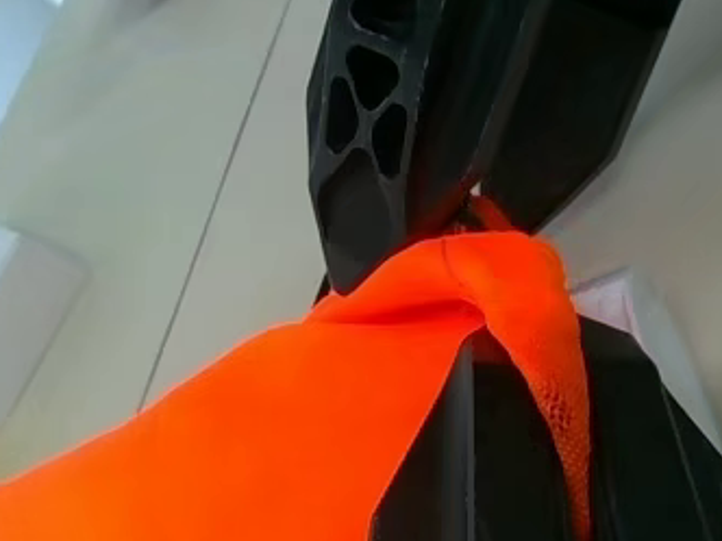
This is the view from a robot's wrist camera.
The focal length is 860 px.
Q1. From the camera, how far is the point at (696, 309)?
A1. 14.0 cm

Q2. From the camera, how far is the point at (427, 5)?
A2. 11.0 cm

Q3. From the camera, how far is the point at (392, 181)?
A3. 12.0 cm

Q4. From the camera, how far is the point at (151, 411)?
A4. 15.4 cm

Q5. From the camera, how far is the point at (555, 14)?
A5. 12.1 cm

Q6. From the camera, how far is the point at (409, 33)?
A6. 11.4 cm

